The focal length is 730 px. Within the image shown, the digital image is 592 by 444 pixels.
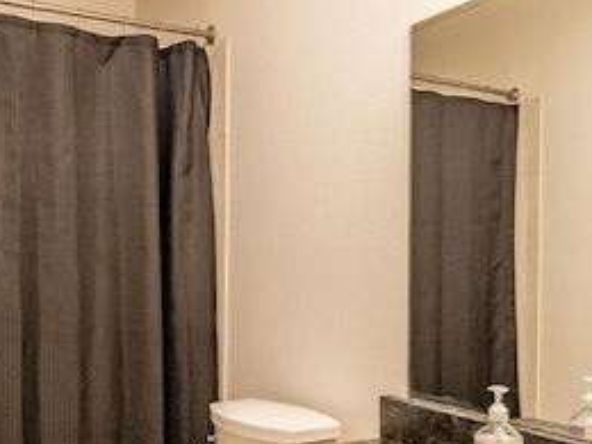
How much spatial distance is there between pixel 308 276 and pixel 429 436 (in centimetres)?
61

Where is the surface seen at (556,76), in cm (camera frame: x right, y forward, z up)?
(47, 135, 26)

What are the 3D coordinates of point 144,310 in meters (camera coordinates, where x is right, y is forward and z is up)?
(-0.49, 2.32, -0.29)

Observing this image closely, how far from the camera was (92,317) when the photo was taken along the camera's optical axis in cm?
226

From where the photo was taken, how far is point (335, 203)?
1875 mm

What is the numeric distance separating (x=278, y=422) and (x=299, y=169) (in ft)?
2.27

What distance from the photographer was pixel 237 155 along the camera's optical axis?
237cm

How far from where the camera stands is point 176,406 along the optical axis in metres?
2.37

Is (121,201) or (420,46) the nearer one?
(420,46)

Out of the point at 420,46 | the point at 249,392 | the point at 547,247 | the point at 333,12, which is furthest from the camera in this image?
the point at 249,392

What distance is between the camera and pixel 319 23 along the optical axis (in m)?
1.96

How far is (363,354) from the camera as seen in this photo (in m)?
1.75

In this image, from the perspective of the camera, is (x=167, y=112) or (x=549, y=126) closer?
(x=549, y=126)

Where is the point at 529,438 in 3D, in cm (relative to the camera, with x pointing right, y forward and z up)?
(42, 129, -39)

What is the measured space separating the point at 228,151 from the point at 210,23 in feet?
1.50

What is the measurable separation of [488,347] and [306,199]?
730mm

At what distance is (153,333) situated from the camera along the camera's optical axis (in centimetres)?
231

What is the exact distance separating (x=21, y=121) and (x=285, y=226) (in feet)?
2.86

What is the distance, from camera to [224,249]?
2436 millimetres

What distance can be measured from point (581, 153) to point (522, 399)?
0.46m

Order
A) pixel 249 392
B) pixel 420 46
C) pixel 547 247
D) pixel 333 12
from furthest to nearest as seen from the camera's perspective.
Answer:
pixel 249 392, pixel 333 12, pixel 420 46, pixel 547 247

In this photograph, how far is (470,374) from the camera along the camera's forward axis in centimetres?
146

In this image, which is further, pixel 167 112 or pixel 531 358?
pixel 167 112
